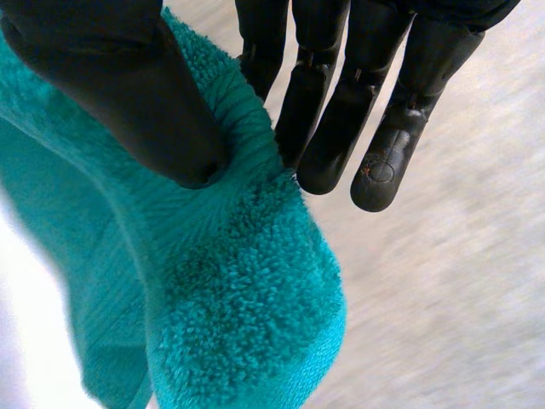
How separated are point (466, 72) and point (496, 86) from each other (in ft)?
0.139

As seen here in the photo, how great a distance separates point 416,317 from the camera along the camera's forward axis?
1.555 ft

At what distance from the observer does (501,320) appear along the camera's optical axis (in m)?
0.467

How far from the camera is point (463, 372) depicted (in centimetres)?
48.4

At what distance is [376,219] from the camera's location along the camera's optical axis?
0.452 m

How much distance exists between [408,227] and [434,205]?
44mm

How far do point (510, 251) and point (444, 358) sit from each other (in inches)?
7.01

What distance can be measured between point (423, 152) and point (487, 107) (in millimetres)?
93

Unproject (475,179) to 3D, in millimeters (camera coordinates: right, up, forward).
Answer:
(270, 29, 436)

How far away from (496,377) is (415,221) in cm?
26.7

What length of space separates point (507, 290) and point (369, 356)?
21.2 centimetres

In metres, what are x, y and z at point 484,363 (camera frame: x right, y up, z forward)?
(0.310, -0.233, 0.479)

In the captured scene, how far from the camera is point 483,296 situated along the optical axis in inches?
18.19

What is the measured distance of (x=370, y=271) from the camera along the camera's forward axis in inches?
18.31

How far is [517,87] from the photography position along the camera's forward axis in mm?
413

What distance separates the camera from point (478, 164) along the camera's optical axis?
1.420 ft

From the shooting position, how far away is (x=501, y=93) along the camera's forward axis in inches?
16.36

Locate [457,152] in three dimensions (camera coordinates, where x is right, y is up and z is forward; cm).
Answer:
(24.4, 6.3, 43.2)
